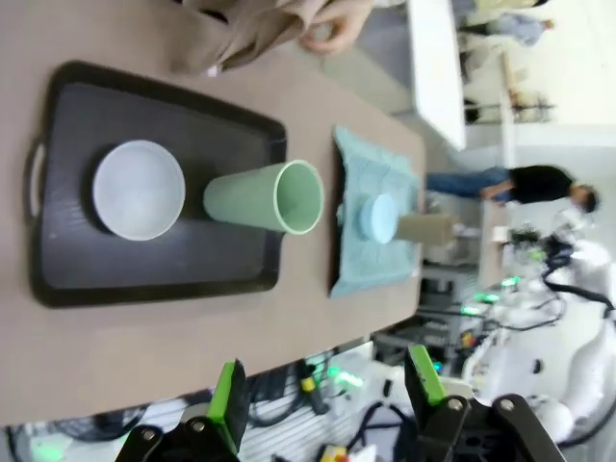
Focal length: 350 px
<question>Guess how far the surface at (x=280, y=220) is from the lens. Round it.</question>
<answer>The camera sees the surface at (x=280, y=220) at a depth of 16in.</answer>
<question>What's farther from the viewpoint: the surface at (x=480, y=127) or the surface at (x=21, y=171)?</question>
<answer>Between the surface at (x=21, y=171) and the surface at (x=480, y=127), the one that lies farther from the camera is the surface at (x=480, y=127).</answer>
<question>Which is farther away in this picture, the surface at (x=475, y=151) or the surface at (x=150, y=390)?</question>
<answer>Comparing how far the surface at (x=475, y=151) and the surface at (x=150, y=390) are from the camera, the farther is the surface at (x=475, y=151).</answer>
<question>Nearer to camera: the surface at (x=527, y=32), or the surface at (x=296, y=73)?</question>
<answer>Out of the surface at (x=527, y=32) and the surface at (x=296, y=73), closest to the camera is the surface at (x=296, y=73).</answer>
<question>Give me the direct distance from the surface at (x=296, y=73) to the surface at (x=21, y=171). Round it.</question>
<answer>A straight line from the surface at (x=296, y=73) to the surface at (x=21, y=171) would be 23in long.</answer>
